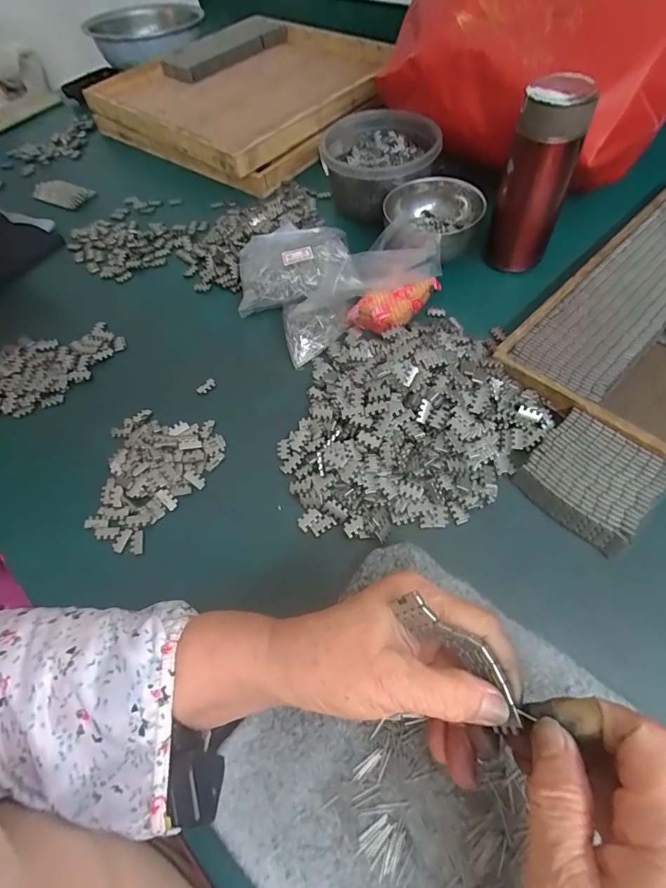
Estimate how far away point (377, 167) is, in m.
0.504
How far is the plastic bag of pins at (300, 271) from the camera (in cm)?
49.6
